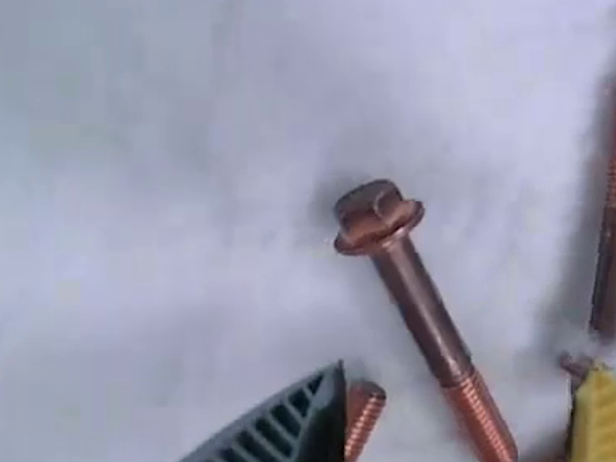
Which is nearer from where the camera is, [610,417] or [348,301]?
[610,417]

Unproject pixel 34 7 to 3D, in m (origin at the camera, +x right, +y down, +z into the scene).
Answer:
(-0.055, -0.045, 0.155)

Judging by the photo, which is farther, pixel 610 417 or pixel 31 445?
pixel 31 445

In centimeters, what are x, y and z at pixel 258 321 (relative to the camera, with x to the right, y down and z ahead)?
(-1.1, 2.1, 17.0)

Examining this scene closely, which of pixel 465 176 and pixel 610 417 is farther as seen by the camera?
pixel 465 176

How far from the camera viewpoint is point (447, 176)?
6.34 inches

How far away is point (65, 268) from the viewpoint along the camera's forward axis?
0.167 meters

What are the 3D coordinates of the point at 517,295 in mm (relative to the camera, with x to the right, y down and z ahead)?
(49, 15, 167)

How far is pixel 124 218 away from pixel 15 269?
0.026m

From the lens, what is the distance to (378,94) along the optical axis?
0.157 m

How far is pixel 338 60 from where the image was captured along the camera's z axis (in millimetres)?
156

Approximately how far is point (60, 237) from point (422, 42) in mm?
89

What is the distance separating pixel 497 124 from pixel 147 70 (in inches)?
3.00

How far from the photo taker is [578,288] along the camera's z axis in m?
0.167

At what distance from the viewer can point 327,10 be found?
0.505 ft

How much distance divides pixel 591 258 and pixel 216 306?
0.289ft

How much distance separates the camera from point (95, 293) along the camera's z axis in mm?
169

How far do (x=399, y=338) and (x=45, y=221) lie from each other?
8.3cm

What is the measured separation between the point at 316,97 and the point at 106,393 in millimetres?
83

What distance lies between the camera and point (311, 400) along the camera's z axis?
115 millimetres

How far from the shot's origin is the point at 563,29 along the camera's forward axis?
6.04 inches
